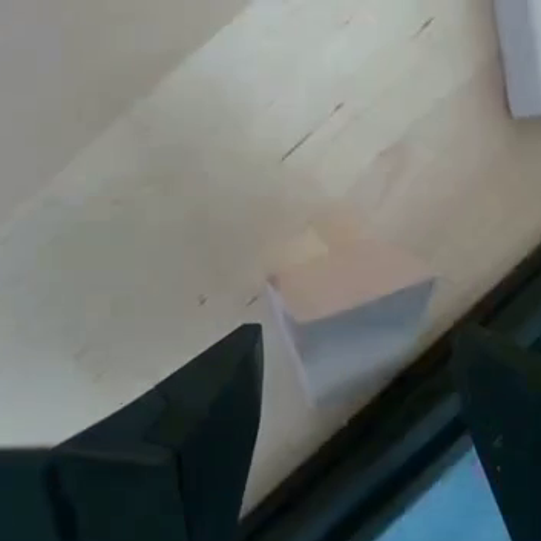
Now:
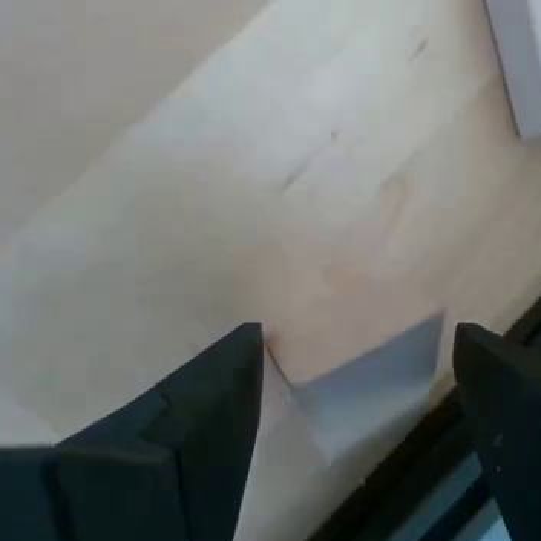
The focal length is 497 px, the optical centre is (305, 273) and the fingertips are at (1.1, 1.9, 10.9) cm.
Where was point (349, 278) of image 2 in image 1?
[345, 237]
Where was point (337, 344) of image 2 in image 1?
[332, 297]
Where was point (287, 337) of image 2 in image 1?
[286, 285]
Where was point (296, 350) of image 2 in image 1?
[295, 296]
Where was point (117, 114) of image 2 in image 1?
[141, 73]
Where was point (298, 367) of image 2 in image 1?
[295, 309]
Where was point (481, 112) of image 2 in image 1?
[477, 91]
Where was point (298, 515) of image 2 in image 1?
[287, 448]
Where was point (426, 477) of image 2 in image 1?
[403, 419]
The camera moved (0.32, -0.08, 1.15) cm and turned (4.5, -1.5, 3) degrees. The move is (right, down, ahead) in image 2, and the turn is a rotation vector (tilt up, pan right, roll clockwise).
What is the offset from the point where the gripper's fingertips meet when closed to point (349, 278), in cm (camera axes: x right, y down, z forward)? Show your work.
Same point in image 1: (345, 237)
Lens distortion: small
With the camera's turn undone = (345, 237) rotated by (-4.5, 1.5, -3) degrees = (357, 274)
Disparity in x = 357 - 349 = 8 px, too small to triangulate
Depth by eye ~ 12.0 cm
Right of the camera = (x - centre x) * depth / focal length = (349 - 305) * 12.0 / 497 = 1.1 cm
Down from the camera = (y - centre y) * depth / focal length = (278 - 273) * 12.0 / 497 = 0.1 cm
Offset = (right, down, depth) - fingertips = (1.1, 0.1, 12.0) - (1.1, 1.9, 10.9) = (0.0, -1.8, 1.1) cm
Between the fingers? no
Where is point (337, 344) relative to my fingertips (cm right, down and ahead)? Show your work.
Same point in image 1: (332, 297)
Lens distortion: small, but the point shifts too little to triangulate reliably
Depth by eye ~ 11.1 cm
Right of the camera = (x - centre x) * depth / focal length = (337 - 305) * 11.1 / 497 = 0.7 cm
Down from the camera = (y - centre y) * depth / focal length = (344 - 273) * 11.1 / 497 = 1.6 cm
Offset = (right, down, depth) - fingertips = (0.7, 1.6, 11.1) - (1.1, 1.9, 10.9) = (-0.4, -0.3, 0.2) cm
Between the fingers? yes
